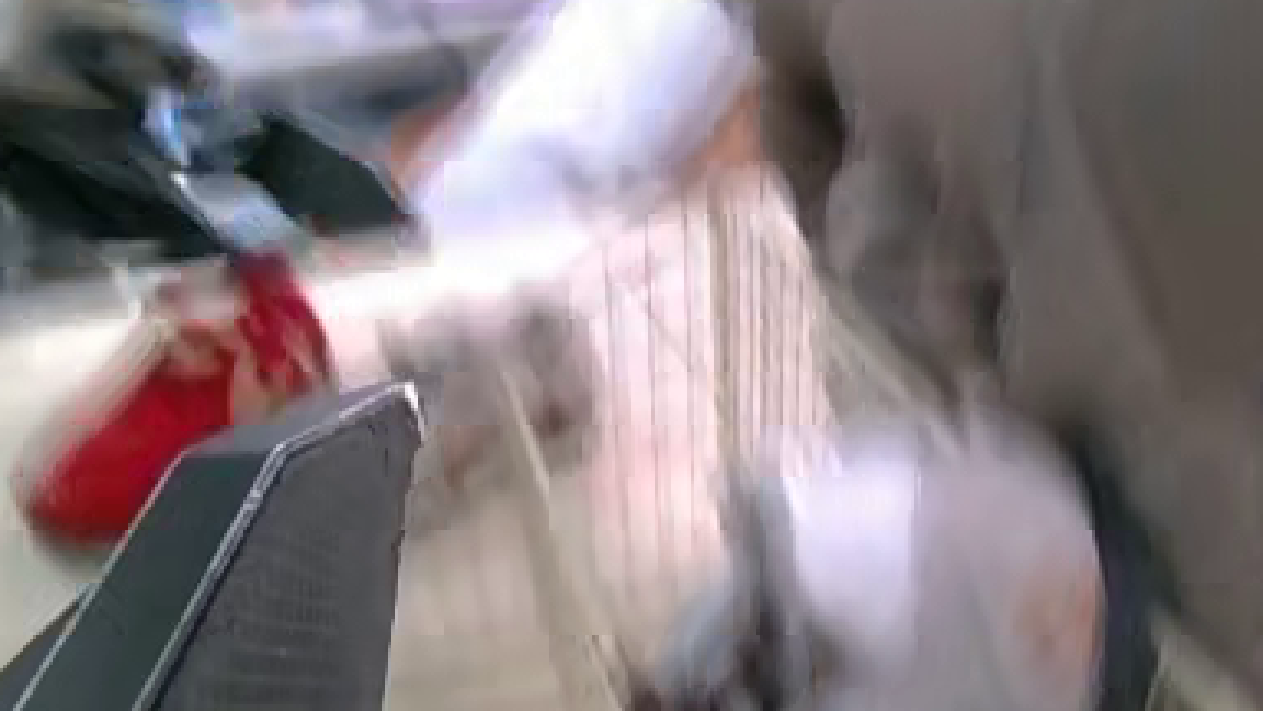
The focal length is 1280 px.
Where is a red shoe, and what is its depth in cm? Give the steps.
Pixel: (208, 373)
Edge pixels: (24, 502), (305, 296)
Apparent size = sqrt((305 - 24)^2 + (502 - 296)^2) = 348 px
Real size: about 15.2 cm
Distance from the camera = focal length * real size / apparent size = 1280 * 15.2 / 348 = 55.9 cm
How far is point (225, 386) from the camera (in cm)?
57.4
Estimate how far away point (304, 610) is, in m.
0.078
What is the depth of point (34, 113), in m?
0.334
